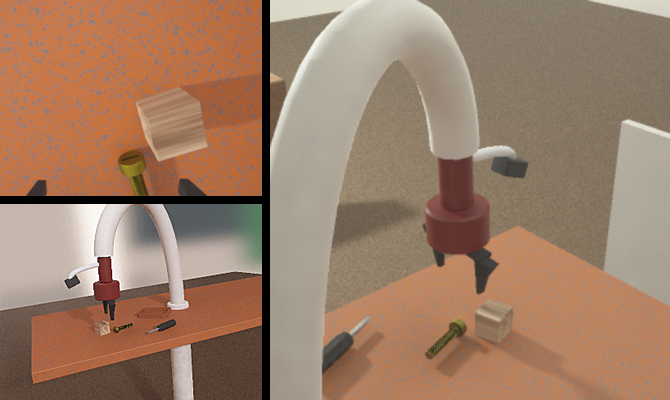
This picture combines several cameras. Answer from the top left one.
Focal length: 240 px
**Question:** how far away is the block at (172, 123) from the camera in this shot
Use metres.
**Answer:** 0.17m

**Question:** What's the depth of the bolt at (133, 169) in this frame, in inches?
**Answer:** 8in

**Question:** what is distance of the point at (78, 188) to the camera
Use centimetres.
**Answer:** 22cm

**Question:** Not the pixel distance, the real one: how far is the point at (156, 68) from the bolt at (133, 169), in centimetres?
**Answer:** 8cm

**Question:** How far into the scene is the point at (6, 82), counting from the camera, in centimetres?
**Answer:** 17cm

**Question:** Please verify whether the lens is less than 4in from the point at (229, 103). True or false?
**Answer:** false

